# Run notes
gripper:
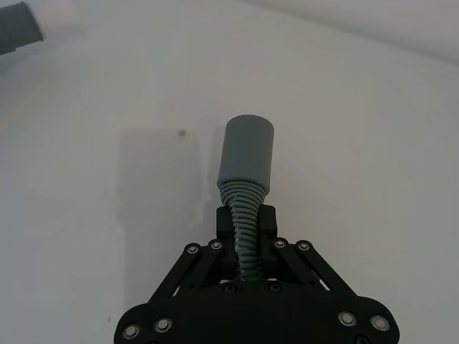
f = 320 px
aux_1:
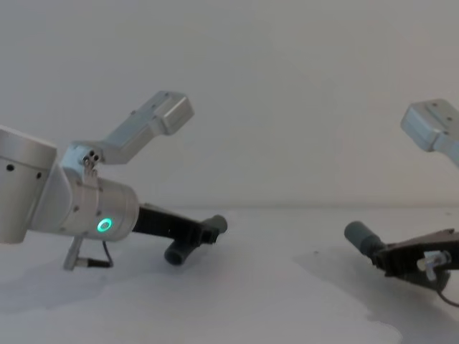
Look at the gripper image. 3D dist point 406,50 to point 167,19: 21.7cm.
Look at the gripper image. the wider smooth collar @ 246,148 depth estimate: 17.5cm.
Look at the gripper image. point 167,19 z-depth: 27.6cm.
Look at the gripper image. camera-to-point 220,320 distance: 10.3cm.
